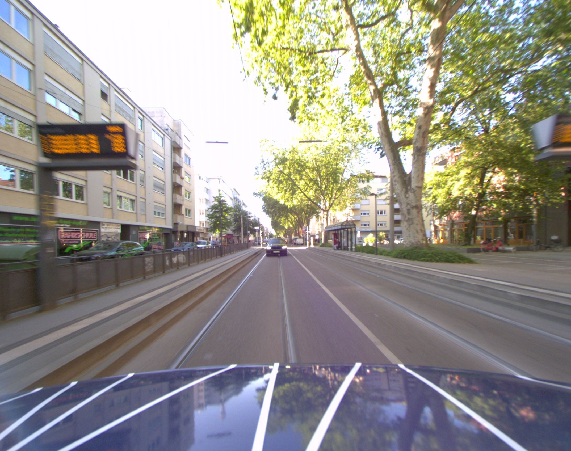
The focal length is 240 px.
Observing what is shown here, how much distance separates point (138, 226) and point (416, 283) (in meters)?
24.1

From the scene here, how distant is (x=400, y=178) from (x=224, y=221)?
31856 millimetres

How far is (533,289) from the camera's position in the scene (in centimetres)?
627

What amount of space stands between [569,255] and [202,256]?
916 inches

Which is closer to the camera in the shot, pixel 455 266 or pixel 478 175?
pixel 455 266

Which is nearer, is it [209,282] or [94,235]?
[209,282]

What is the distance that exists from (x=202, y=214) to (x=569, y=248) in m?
55.7

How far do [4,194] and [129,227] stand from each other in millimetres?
10434

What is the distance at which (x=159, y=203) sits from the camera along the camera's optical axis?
27.4m

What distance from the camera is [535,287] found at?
6479 millimetres

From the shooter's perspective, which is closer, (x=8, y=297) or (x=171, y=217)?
(x=8, y=297)

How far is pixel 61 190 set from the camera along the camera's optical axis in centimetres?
1493

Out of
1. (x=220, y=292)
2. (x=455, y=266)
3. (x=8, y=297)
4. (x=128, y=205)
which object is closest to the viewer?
(x=8, y=297)

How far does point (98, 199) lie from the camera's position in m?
17.9

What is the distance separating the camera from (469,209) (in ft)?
86.9

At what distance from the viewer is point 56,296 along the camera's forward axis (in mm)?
4777

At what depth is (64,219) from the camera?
14859 millimetres

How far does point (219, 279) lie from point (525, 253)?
22.2 metres

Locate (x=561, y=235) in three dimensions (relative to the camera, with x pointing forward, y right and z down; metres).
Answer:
(23.44, 25.55, 1.00)

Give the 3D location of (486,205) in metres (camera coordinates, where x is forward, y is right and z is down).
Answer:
(25.65, 20.36, -1.99)

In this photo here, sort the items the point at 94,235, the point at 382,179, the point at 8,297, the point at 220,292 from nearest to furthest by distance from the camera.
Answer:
the point at 8,297 → the point at 220,292 → the point at 94,235 → the point at 382,179

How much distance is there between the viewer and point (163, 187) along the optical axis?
28642 mm

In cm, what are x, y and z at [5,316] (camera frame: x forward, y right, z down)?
(380, -472, 154)
